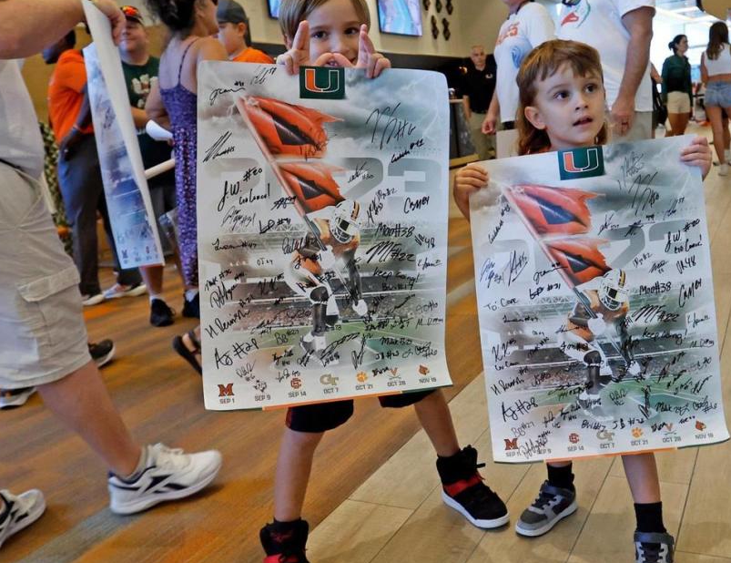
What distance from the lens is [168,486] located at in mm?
1742

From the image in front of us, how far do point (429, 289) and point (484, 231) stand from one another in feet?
0.44

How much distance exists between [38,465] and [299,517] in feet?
3.51

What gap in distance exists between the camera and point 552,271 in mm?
1222

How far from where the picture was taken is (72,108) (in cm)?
364

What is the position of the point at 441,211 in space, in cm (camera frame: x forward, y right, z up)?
(120, 12, 11)

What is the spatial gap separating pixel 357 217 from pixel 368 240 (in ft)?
0.14

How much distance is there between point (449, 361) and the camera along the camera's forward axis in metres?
2.49

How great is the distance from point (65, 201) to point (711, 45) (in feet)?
17.9

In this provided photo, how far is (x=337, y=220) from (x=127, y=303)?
10.6ft

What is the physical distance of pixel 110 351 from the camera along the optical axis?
9.87 ft

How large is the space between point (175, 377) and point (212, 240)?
1.67 metres

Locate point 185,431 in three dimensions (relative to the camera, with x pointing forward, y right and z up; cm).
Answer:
(220, -54, -45)

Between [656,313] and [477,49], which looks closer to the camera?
[656,313]

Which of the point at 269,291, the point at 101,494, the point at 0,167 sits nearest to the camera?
the point at 269,291

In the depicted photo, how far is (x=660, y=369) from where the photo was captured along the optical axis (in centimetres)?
124

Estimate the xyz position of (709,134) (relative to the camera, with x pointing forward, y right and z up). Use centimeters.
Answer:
(1238, 578, 247)

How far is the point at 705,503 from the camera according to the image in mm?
1482

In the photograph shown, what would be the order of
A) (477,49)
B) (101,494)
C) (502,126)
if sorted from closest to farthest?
(101,494)
(502,126)
(477,49)

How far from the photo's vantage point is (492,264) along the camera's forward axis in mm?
1228

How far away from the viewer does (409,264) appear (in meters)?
1.21

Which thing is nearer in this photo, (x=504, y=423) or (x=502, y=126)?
(x=504, y=423)

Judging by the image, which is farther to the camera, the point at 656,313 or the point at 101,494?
the point at 101,494
